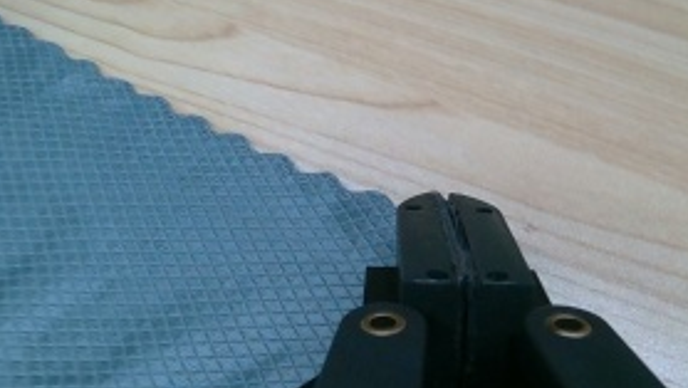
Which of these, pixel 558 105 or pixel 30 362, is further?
pixel 558 105

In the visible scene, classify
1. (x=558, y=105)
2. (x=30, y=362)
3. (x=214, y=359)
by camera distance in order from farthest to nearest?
(x=558, y=105)
(x=30, y=362)
(x=214, y=359)

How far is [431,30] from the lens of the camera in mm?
159

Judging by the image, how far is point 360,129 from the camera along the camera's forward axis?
0.463ft

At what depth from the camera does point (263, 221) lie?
0.108 meters

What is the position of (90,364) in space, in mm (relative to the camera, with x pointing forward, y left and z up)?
(95, 43, -29)

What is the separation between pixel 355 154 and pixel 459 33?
53 millimetres

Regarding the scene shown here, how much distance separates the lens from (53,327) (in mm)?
117

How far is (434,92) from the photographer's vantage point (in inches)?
5.74

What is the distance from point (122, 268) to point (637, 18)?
0.154 meters

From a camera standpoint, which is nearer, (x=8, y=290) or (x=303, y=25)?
(x=8, y=290)

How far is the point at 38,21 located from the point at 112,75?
3.6 centimetres

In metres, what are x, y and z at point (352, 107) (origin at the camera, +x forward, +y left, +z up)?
(0.145, -0.003, 0.023)

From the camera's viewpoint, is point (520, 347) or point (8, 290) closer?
point (520, 347)

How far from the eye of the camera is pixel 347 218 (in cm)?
10.7

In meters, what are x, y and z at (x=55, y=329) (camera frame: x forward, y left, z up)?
(0.117, 0.060, -0.029)

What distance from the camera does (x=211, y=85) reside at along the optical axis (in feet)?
0.505

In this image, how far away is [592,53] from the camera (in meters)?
0.149

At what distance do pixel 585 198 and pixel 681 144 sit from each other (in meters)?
0.032

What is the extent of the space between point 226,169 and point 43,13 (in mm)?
99

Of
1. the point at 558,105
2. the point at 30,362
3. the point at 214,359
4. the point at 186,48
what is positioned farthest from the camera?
the point at 186,48

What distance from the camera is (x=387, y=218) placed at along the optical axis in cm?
10.6

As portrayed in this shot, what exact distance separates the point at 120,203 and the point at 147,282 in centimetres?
2.3
